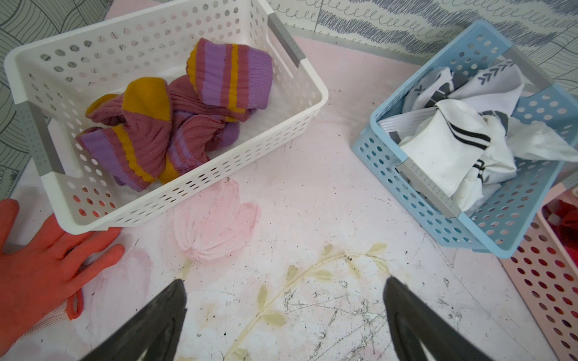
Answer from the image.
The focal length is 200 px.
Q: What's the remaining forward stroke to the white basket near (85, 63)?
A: 0.223 meters
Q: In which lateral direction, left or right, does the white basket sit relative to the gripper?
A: left
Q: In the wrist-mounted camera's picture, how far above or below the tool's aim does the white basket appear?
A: 0.091 meters up
